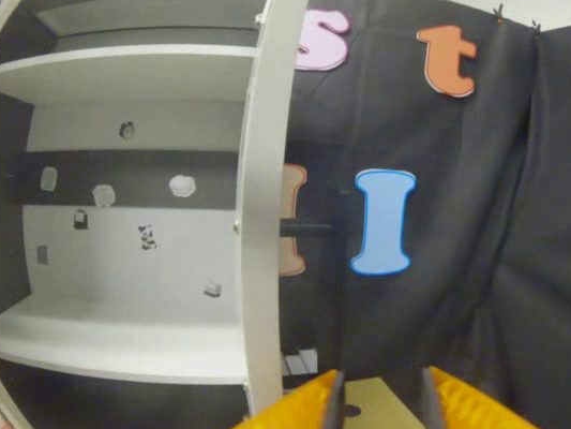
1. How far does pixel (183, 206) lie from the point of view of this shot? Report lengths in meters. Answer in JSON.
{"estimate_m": 0.626}
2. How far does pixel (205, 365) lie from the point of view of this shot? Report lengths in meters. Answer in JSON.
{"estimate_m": 0.494}
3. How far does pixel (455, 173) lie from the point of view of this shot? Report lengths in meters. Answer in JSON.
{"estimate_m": 0.923}
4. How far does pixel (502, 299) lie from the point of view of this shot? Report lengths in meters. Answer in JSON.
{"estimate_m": 0.901}
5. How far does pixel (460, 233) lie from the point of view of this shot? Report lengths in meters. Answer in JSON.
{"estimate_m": 0.916}
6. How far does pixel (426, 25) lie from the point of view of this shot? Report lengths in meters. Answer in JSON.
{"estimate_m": 0.878}
